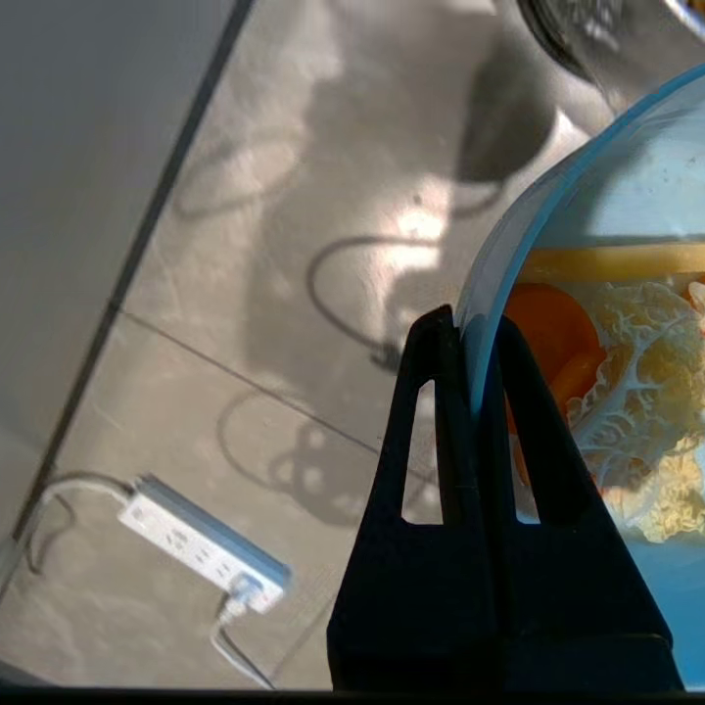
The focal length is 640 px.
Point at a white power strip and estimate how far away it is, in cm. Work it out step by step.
Position in the image: (166, 520)
Edges: (132, 496), (281, 595)
Span in the image = √((281 - 132)² + (595 - 496)²) = 179 px
Actual span ≈ 20.8 cm
Depth = focal length · actual span / span in the image = 640 · 20.8 / 179 = 74.4 cm
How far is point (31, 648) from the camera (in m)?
0.883
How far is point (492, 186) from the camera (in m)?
0.576
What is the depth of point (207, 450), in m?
0.712
